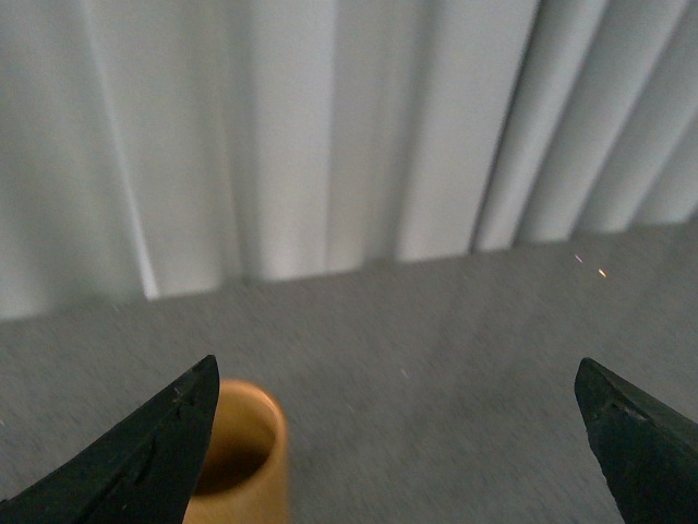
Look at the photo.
Question: Where does the cup sit, left or right, with respect to the gripper?
Answer: Left, judging by the image.

